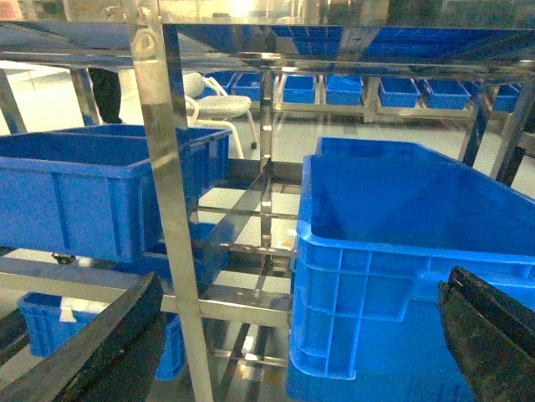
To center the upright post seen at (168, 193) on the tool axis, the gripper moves 0.137 m left and 0.123 m down.
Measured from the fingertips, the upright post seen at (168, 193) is 0.343 m away.
